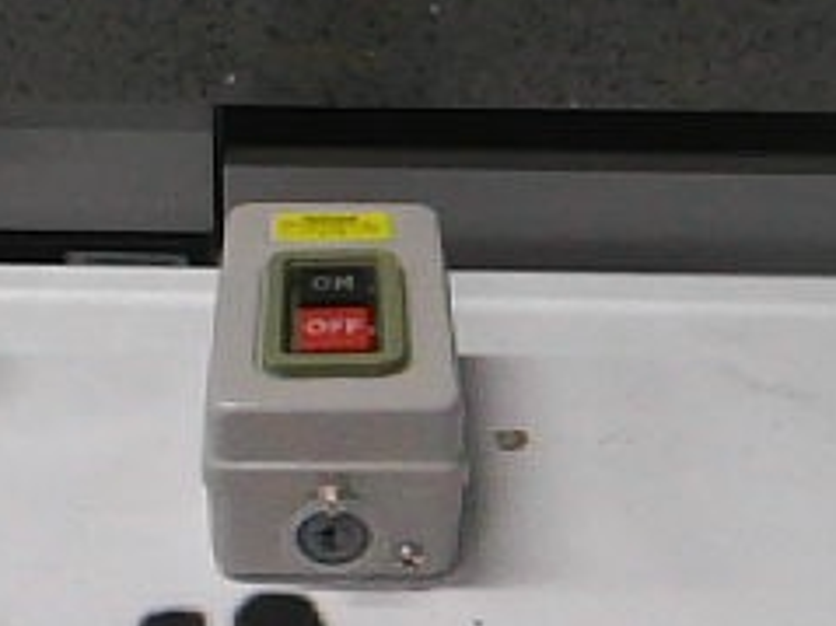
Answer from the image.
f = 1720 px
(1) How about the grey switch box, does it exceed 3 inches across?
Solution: No.
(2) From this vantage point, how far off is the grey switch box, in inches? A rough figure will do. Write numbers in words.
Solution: Fifteen inches.
